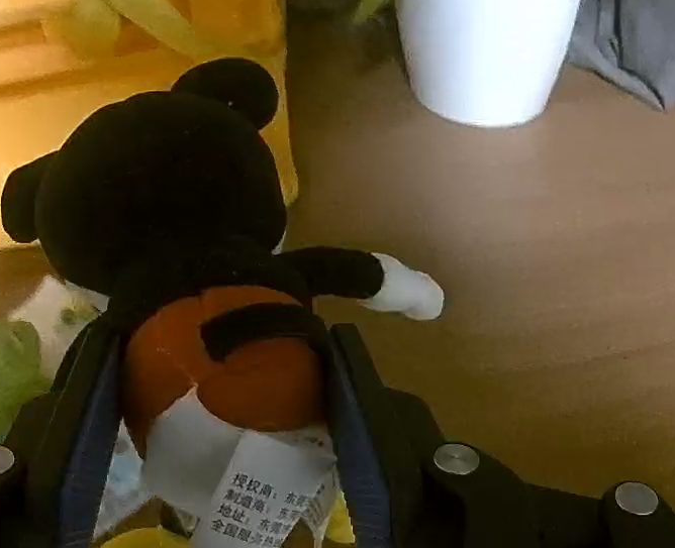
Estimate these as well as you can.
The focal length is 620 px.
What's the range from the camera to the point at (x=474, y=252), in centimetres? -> 32.6
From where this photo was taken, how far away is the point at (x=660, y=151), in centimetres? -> 38.6
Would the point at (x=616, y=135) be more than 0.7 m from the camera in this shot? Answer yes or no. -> no
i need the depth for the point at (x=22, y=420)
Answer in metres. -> 0.083
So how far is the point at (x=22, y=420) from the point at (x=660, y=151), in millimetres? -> 419
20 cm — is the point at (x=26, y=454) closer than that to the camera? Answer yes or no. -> yes
